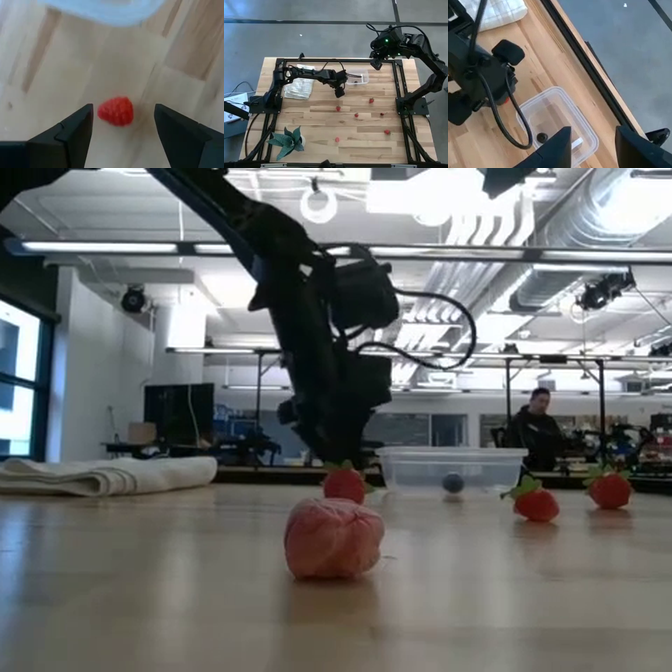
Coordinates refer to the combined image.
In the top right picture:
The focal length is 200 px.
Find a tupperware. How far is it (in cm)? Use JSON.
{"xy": [555, 122], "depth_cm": 48.7}
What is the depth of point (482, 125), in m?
0.456
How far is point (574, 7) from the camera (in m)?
1.760
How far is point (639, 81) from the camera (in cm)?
160.6
